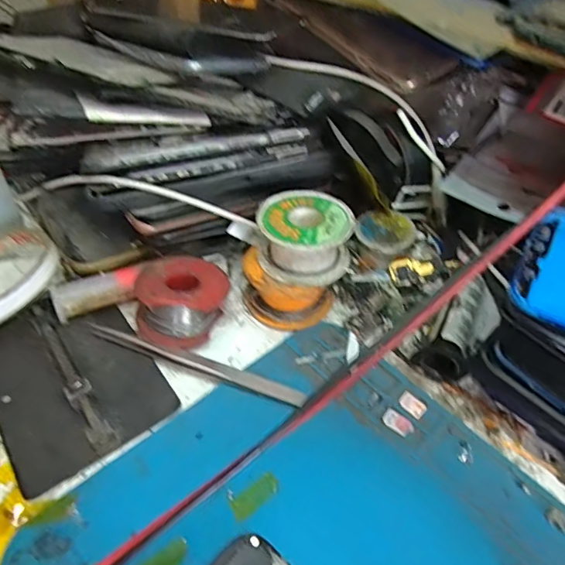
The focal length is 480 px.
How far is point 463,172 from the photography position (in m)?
0.310

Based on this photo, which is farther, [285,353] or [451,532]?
[285,353]

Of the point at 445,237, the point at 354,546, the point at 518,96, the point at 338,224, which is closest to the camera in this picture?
the point at 354,546

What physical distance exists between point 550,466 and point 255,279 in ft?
0.569

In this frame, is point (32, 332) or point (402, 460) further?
point (32, 332)

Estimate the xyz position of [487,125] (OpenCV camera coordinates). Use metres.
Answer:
(0.147, -0.113, 0.344)

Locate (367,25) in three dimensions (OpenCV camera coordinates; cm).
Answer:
(5.8, -17.7, 32.7)

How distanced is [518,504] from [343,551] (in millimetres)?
81

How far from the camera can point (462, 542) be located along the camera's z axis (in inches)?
8.00

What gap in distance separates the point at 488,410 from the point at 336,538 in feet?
0.337

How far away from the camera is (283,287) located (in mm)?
264

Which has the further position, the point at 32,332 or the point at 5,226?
the point at 5,226

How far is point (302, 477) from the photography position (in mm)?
222

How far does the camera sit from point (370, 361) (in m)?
0.190

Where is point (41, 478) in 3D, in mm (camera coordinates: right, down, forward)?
(-111, 90, 219)

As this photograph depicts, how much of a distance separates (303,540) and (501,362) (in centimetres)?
12.1

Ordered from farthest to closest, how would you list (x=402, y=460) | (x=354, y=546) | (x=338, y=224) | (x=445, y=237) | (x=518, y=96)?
(x=518, y=96)
(x=445, y=237)
(x=338, y=224)
(x=402, y=460)
(x=354, y=546)

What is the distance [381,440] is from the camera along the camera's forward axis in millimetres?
234

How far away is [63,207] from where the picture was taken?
32.2cm

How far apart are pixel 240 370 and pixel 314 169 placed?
146 mm

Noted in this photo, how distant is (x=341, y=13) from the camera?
0.335m

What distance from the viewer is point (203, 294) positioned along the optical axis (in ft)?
0.869

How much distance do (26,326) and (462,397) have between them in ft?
0.807
